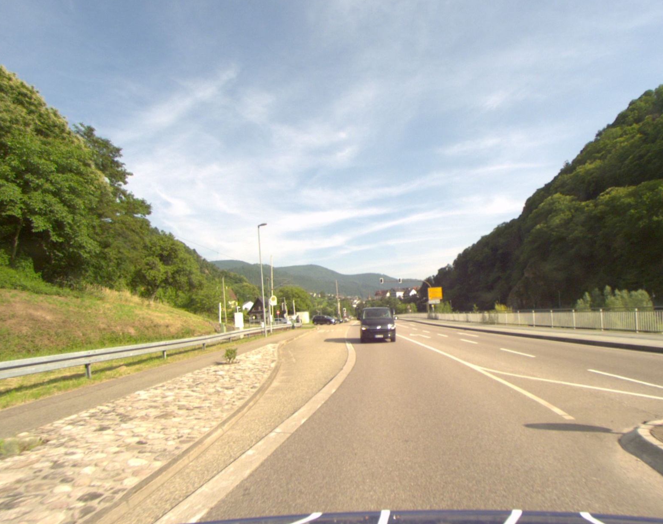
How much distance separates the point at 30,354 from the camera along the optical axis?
69.7 feet

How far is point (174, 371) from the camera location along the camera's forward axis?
12.4 m

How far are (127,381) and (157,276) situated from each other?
36259 mm

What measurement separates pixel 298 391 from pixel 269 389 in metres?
0.74

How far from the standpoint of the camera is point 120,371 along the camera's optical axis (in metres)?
12.1

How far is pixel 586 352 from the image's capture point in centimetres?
1283

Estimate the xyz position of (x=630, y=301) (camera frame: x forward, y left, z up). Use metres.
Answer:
(67.70, -58.50, -7.43)

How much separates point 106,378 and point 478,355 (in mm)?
11595

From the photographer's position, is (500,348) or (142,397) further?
(500,348)

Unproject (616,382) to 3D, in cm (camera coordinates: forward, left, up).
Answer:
(744, -628, -259)

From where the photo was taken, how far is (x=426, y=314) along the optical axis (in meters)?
68.3

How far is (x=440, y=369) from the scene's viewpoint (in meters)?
10.6

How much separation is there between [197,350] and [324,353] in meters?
6.27

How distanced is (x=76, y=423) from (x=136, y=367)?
7.13 m

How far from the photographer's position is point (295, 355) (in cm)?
1623

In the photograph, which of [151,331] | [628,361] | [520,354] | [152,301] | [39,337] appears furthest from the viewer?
[152,301]

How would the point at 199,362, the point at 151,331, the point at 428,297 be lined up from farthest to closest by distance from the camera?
the point at 428,297
the point at 151,331
the point at 199,362

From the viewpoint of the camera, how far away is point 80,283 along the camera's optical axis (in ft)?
116

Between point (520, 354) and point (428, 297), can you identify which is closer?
point (520, 354)

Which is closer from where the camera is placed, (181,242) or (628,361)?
(628,361)

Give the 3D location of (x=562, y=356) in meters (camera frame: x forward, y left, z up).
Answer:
(12.05, -7.99, -3.19)

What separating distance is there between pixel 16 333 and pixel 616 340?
28414 mm

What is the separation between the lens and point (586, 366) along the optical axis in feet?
31.8
